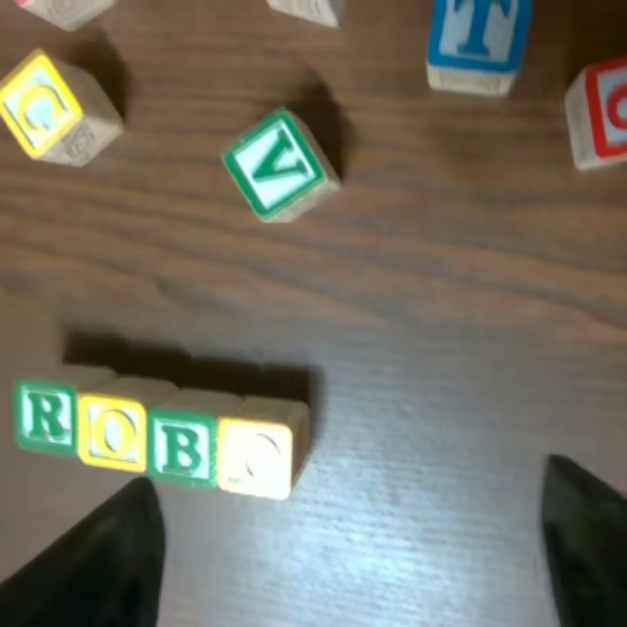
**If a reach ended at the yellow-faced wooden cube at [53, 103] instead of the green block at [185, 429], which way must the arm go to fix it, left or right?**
right

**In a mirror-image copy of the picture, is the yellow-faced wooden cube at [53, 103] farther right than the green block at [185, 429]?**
yes

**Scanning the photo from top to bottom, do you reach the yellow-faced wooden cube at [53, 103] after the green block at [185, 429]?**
no

